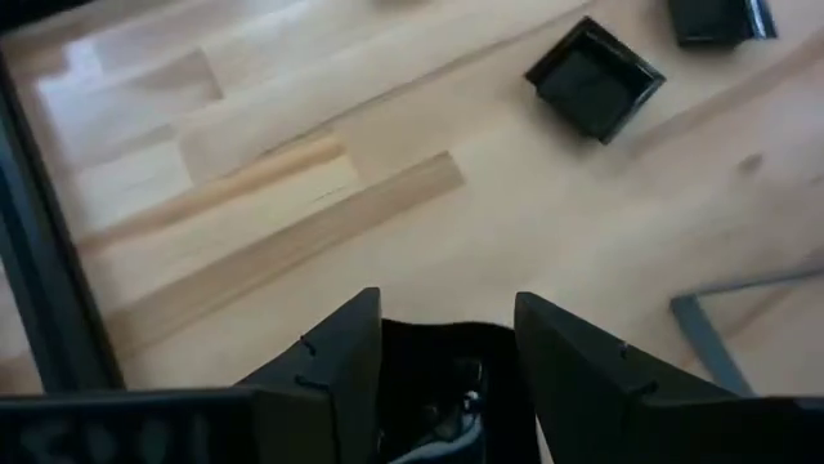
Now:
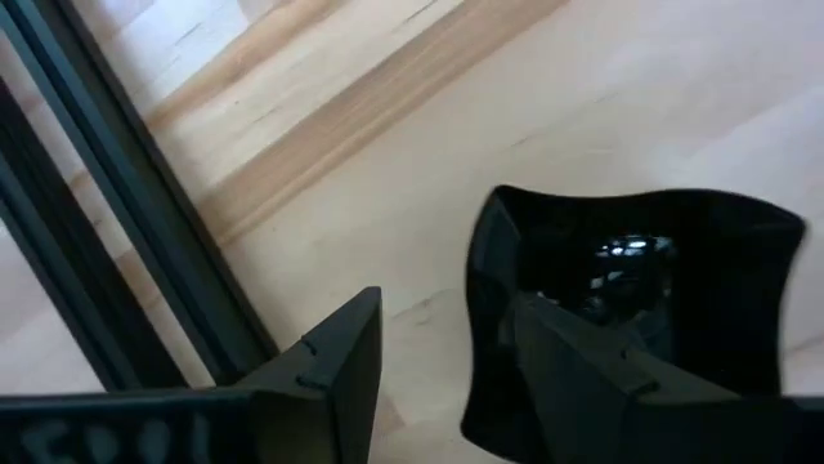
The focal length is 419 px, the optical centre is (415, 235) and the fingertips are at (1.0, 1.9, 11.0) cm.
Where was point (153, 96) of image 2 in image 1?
[91, 225]
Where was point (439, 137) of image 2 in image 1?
[325, 281]
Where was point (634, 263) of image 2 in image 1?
[461, 378]
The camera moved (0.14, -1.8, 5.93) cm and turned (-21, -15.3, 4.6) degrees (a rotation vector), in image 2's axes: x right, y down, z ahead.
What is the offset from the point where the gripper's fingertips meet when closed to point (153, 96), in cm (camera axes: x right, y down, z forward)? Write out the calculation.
Same point in image 1: (91, 225)
Lens distortion: small
Corrected for the turn = (91, 225) rotated by (21, 15.3, -4.6) degrees = (223, 97)
Disparity in x = 223 - 153 = 70 px
Pixels from centre = 223 - 415 = -192 px
Depth = (focal length * move right - pixels from centre * move ahead) / disparity = (419 * 0.14 - (-192) * 5.93) / 70 = (58.66 - (-1138.56)) / 70 = 1197.22 / 70 = 17.1 cm
Right of the camera ≈ -10.8 cm
Down from the camera ≈ -5.8 cm
Offset = (right, down, depth) - fingertips = (-10.8, -5.8, 17.1) - (1.0, 1.9, 11.0) = (-11.8, -7.7, 6.1) cm
Between the fingers? no
